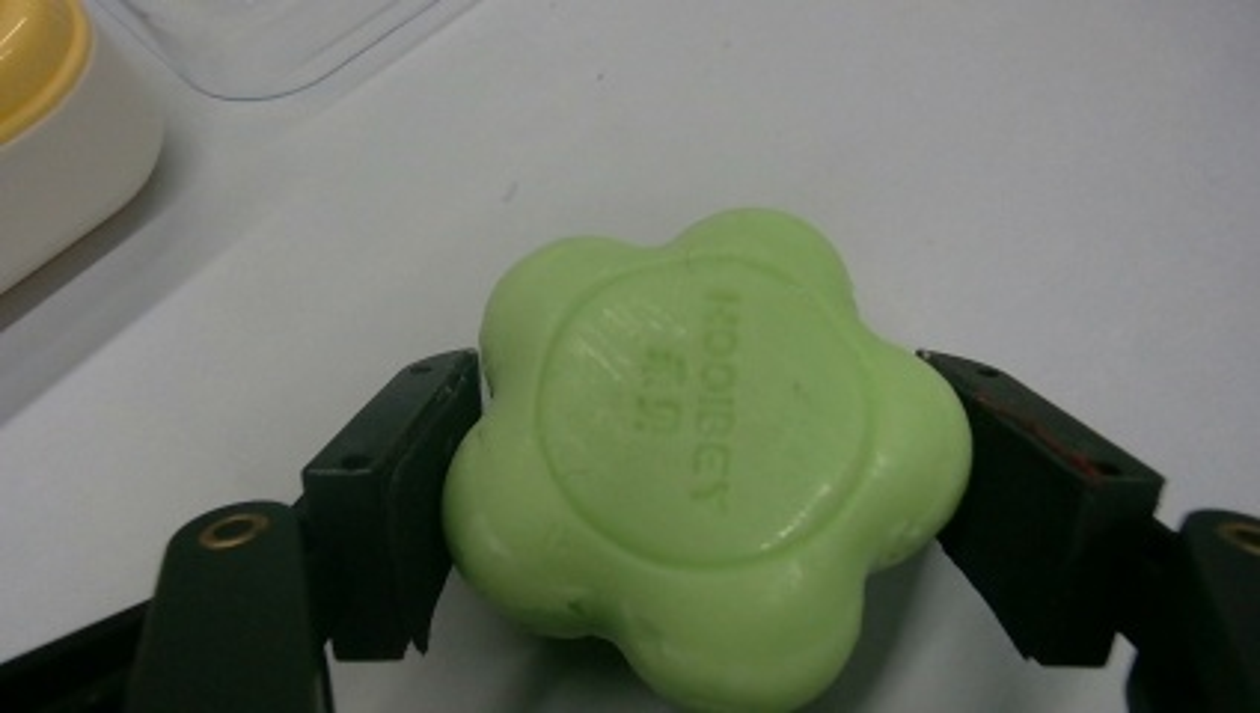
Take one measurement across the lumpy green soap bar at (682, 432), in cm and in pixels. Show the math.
True span ~ 5.0 cm
Endpoints: (481, 330), (910, 549)
Span in the image = sqrt((910 - 481)**2 + (549 - 330)**2) = 482 px
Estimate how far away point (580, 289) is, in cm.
6.8
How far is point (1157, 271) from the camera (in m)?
0.12
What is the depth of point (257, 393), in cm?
11.2
